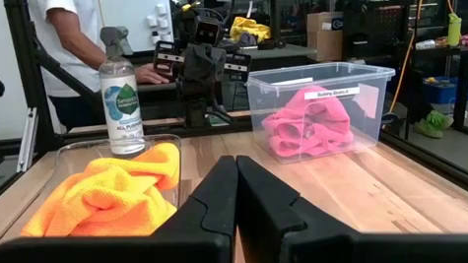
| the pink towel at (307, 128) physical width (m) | 0.142 |
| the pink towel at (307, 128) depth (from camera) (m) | 0.549 |
